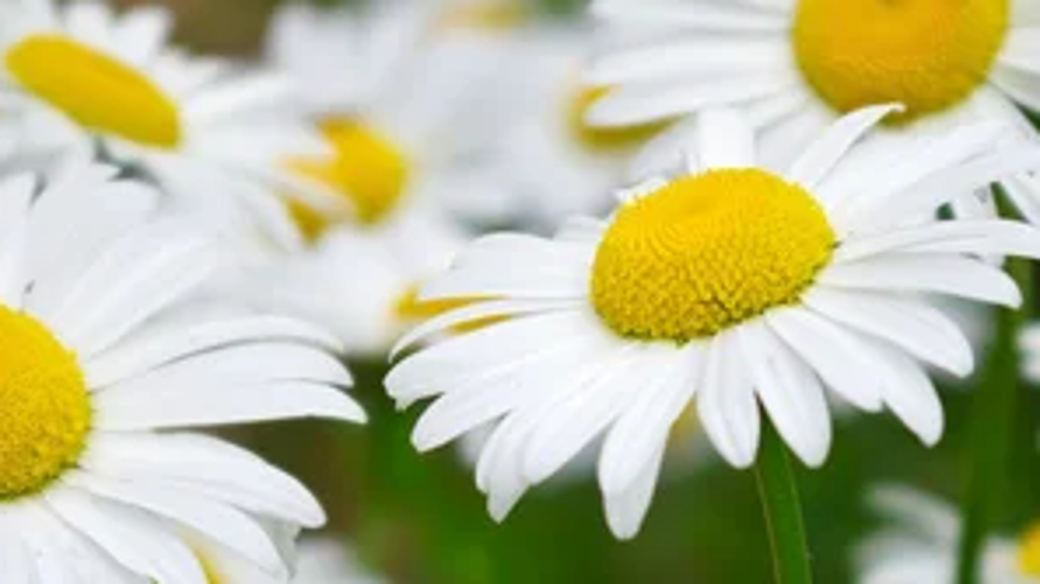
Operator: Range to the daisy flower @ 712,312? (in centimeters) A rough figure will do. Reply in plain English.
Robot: About 32 centimetres from the camera.
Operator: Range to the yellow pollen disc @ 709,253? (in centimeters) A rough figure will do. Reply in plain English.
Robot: About 32 centimetres from the camera.
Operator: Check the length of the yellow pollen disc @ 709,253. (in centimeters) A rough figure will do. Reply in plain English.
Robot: 2 centimetres or so.
